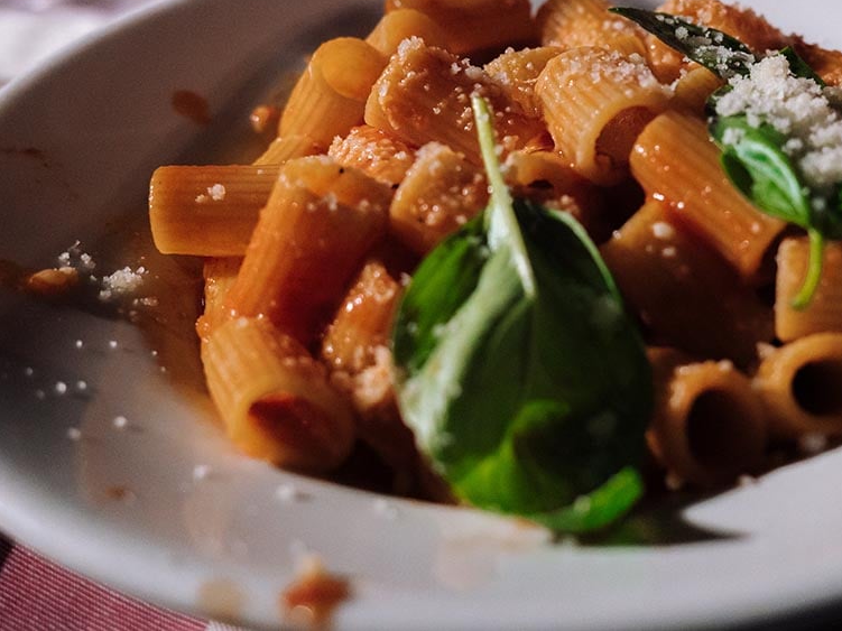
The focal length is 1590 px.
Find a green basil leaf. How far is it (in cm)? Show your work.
Position in the image: (525, 365)
Endpoints: (474, 100), (572, 530)
Size in the image = sqrt((572 - 474)^2 + (530 - 100)^2) = 441 px
Physical size ≈ 7.7 cm
Depth = focal length * physical size / size in the image = 1590 * 7.7 / 441 = 27.8 cm
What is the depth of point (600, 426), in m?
0.276
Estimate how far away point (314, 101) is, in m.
0.388
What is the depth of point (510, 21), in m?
0.427
